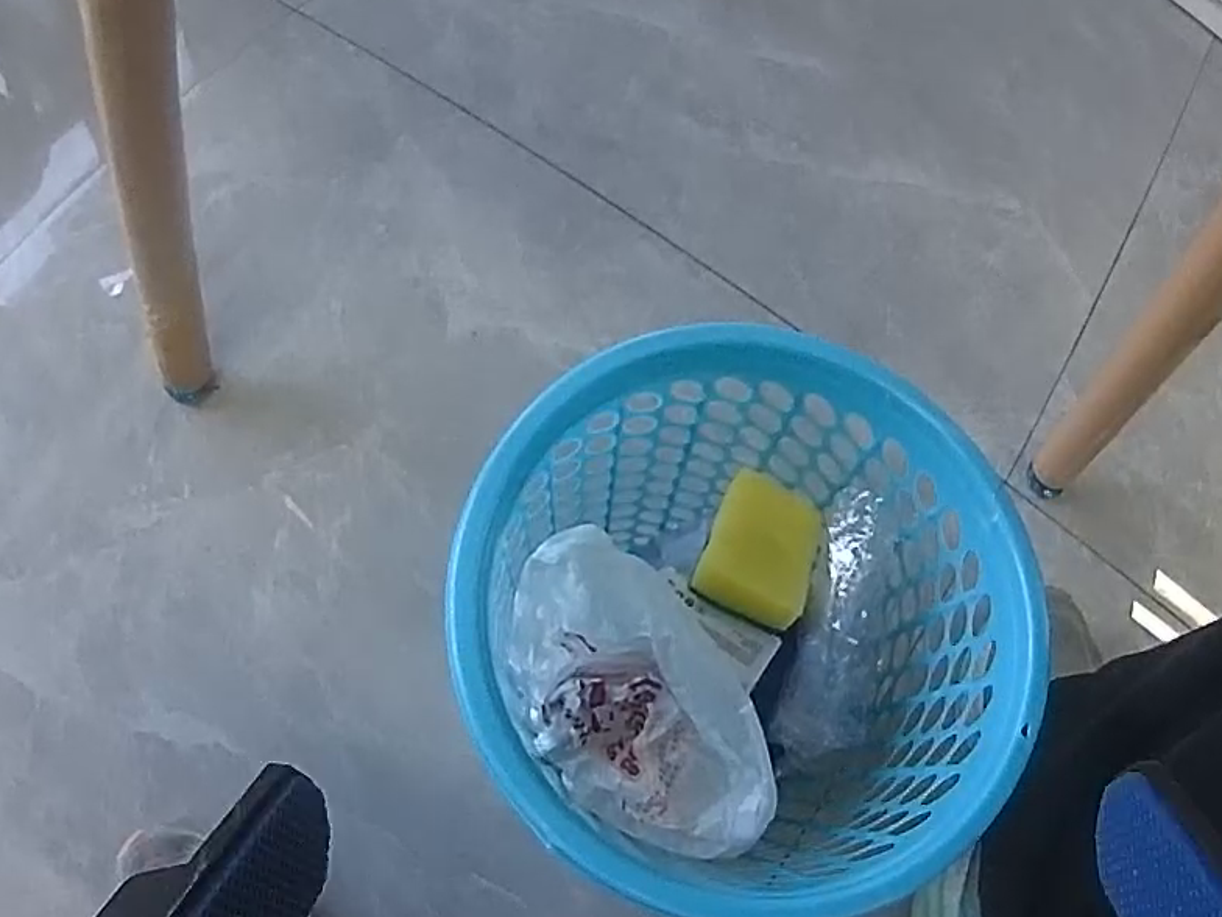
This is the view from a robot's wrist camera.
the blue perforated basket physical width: 26.9 cm
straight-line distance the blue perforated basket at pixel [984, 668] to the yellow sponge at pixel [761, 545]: 13.2 cm
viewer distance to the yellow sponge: 50.2 cm
